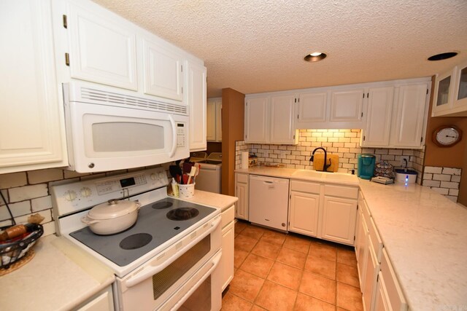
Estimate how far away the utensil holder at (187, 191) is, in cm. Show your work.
Endpoints: (178, 191), (194, 191)
True span ~ 14.6 cm
Apparent span = 194 - 178 = 16 px
Focal length ~ 190 px
Depth = focal length * true span / apparent span = 190 * 14.6 / 16 = 173.4 cm
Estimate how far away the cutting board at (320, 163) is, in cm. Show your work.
Endpoints: (313, 162), (339, 162)
True span ~ 39.6 cm
Apparent span = 339 - 313 = 26 px
Depth = focal length * true span / apparent span = 190 * 39.6 / 26 = 289.4 cm
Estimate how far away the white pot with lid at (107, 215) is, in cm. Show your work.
Endpoints: (84, 224), (139, 202)
True span ~ 34.1 cm
Apparent span = sqrt((139 - 84)**2 + (224 - 202)**2) = 59 px
Depth = focal length * true span / apparent span = 190 * 34.1 / 59 = 109.8 cm
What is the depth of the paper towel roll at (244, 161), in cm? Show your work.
Endpoints: (245, 151), (245, 169)
True span ~ 29.4 cm
Apparent span = 169 - 151 = 18 px
Depth = focal length * true span / apparent span = 190 * 29.4 / 18 = 310.3 cm
